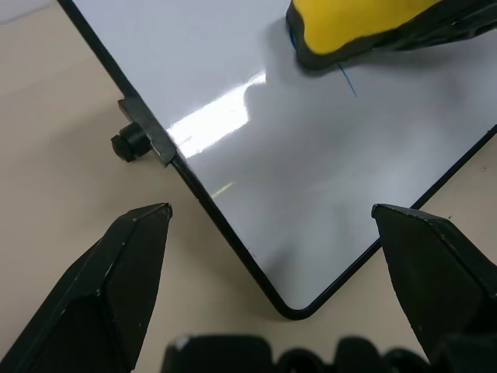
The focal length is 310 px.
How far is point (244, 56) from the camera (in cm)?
14.4
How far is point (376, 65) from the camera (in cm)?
16.4
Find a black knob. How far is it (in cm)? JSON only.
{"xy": [132, 143], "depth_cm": 12.3}
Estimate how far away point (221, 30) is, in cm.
14.2
